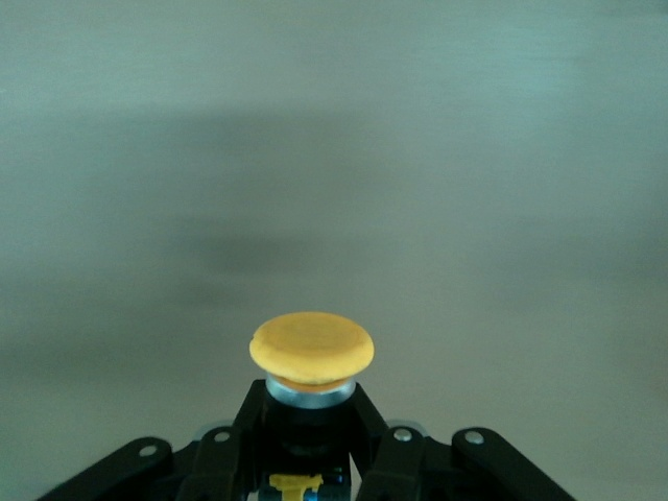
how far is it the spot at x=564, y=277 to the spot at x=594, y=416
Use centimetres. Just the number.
15.7
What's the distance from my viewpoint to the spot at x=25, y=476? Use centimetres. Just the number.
48.4
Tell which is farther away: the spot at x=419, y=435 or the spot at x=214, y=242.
spot at x=214, y=242
